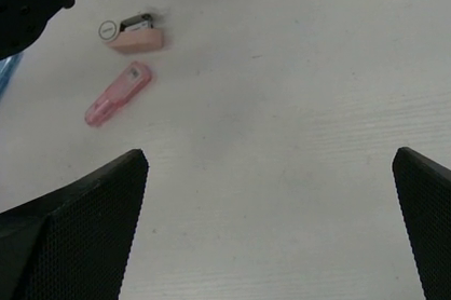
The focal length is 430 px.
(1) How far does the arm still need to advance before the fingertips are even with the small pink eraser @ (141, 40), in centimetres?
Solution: For the fingertips to be even with the small pink eraser @ (141, 40), the arm must advance 24.4 cm.
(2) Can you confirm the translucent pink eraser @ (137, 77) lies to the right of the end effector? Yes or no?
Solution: no
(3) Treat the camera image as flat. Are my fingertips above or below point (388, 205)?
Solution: In the camera image, the fingertips are above point (388, 205).
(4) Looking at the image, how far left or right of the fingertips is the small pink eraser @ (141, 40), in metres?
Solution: The side-to-side move that centers the gripper on the small pink eraser @ (141, 40) is 0.135 m left.
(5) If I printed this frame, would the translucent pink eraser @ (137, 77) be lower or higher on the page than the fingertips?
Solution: The translucent pink eraser @ (137, 77) is higher in the frame.
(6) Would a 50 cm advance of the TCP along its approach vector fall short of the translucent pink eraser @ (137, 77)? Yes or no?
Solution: no
